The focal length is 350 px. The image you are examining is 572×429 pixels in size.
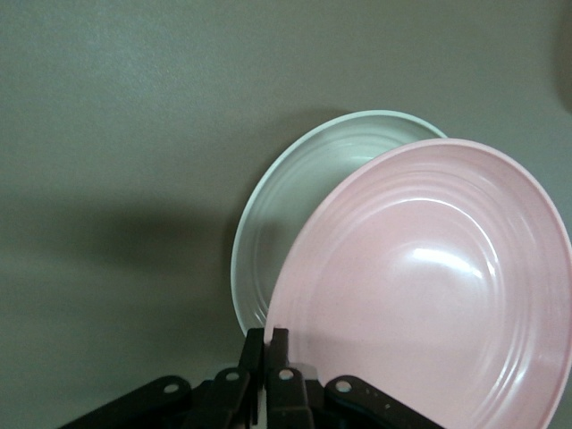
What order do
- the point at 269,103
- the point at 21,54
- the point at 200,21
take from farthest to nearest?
the point at 269,103 → the point at 200,21 → the point at 21,54

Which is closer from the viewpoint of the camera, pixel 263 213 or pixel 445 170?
pixel 445 170

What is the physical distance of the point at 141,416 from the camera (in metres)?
0.097

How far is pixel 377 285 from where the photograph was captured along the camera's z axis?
16.7 cm

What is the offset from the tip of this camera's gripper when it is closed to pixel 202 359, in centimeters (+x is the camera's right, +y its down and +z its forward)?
(-4.8, 3.3, 6.9)

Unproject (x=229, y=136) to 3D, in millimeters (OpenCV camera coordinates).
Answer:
(-36, -50, 209)

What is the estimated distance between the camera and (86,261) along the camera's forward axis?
19.6cm

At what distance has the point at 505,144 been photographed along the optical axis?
291 mm

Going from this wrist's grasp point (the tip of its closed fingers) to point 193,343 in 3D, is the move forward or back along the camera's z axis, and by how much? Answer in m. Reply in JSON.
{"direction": "forward", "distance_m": 0.064}

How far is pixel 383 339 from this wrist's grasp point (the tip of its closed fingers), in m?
0.059

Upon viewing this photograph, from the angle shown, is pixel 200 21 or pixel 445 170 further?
pixel 200 21

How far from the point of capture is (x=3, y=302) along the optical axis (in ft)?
0.608

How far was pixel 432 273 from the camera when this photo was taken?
0.177 m

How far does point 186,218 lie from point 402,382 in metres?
0.152

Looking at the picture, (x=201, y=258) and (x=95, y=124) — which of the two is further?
(x=201, y=258)

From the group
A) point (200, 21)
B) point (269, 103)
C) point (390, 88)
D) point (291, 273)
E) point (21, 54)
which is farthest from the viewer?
point (390, 88)

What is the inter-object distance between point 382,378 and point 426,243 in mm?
72

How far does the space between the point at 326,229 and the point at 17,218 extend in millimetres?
161

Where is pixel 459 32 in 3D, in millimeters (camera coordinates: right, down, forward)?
(126, -137, 252)

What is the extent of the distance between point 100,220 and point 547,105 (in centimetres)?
36.1

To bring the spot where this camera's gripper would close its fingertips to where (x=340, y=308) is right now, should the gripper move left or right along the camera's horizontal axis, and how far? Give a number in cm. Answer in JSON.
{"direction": "right", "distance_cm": 3.5}

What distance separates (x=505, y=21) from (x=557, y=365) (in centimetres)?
24.5

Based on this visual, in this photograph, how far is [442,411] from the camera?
0.186 meters

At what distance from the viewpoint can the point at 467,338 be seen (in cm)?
19.0

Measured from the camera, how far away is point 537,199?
165 mm

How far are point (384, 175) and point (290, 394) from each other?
0.094 metres

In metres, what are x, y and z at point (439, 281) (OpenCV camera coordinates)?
(0.078, 0.033, 0.180)
